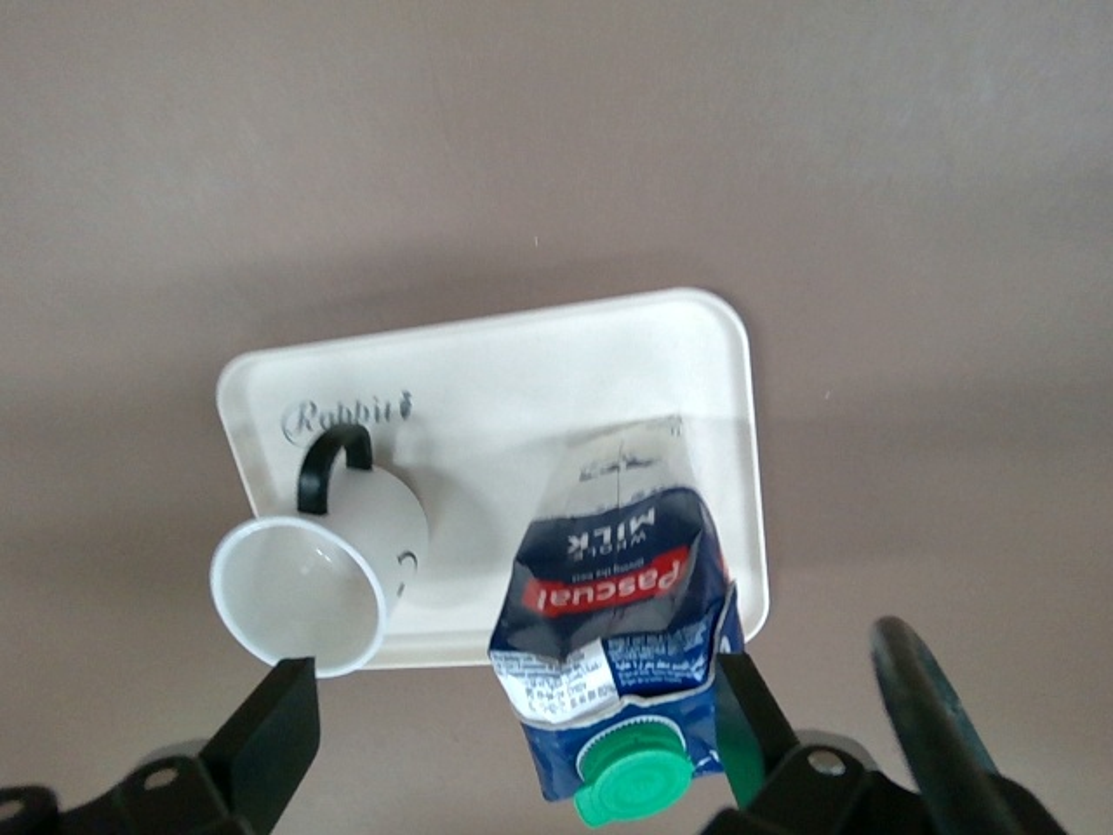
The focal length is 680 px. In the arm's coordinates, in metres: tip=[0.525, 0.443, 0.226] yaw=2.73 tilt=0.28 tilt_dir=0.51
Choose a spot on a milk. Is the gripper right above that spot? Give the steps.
Milk: pixel (613, 646)
Where the gripper would land: (605, 398)
Gap right in the picture ≈ 0.022 m
Gap up in the picture ≈ -0.008 m
Picture right, in the arm's axes = (cos(yaw), sin(yaw)) = (cos(2.73), sin(2.73)) = (-0.916, 0.400)
Picture up, in the arm's axes = (-sin(yaw), cos(yaw)) = (-0.400, -0.916)
Move = gap right * picture right + gap up * picture up = 0.022 * (-0.916, 0.400) + (-0.008) * (-0.400, -0.916) = (-0.017, 0.016) m
Target = tip + move = (0.525, 0.443) + (-0.017, 0.016) = (0.508, 0.459) m
Distance to move = sqrt((-0.017)^2 + 0.016^2) = 0.023 m
Lined up (within 0.02 m)? 0.023 >= 0.02, so no
